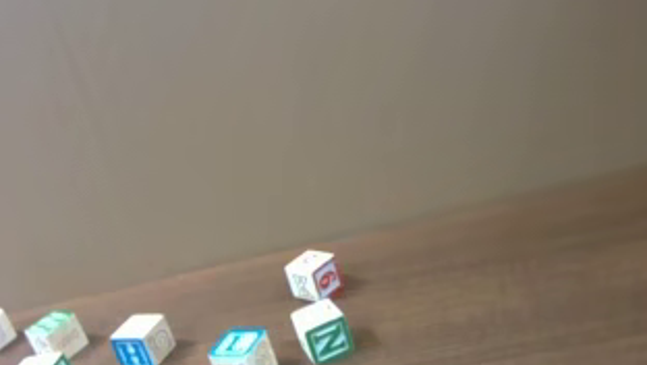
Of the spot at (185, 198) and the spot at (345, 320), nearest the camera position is the spot at (345, 320).
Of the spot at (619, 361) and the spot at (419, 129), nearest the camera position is the spot at (619, 361).
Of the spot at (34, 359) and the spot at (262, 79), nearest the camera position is the spot at (34, 359).
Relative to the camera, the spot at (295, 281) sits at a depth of 0.535 m.
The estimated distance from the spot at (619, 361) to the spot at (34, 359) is 0.403 m.
